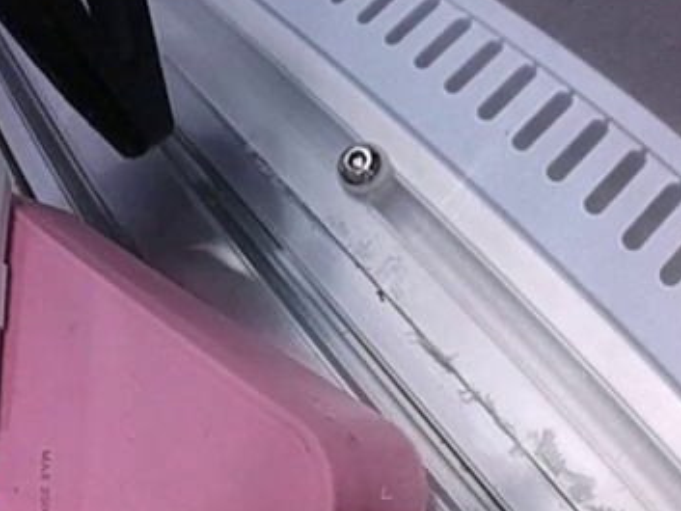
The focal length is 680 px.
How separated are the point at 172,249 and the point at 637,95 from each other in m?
0.117

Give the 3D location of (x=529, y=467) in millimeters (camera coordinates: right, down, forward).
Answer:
(37, 41, 125)

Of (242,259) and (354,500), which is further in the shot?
(242,259)

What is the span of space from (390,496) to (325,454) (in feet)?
0.062

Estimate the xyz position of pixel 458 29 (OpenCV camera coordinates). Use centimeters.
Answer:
(3.0, -5.4, 15.9)

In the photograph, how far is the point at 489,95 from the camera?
0.151 m

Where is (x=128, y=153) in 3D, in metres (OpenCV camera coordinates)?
(-0.039, -0.019, 0.119)

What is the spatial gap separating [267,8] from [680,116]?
0.369 ft

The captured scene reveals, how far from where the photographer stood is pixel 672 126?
0.134m

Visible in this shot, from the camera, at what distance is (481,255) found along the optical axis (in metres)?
0.141

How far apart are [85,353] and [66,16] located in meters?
0.058

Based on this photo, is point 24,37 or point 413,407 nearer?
point 24,37

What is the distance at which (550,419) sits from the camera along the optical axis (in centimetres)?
12.6

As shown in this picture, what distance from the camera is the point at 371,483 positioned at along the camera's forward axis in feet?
0.312

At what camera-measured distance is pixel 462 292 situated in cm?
14.0

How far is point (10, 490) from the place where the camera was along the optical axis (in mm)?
118

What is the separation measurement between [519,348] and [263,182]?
73mm

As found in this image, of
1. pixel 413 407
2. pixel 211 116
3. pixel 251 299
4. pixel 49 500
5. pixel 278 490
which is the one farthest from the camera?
pixel 211 116

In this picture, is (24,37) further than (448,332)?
No

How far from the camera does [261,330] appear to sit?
6.01 inches

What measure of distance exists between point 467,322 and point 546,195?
0.032 metres

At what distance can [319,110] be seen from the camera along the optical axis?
0.165 meters

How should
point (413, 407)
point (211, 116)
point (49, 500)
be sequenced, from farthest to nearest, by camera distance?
point (211, 116) → point (413, 407) → point (49, 500)
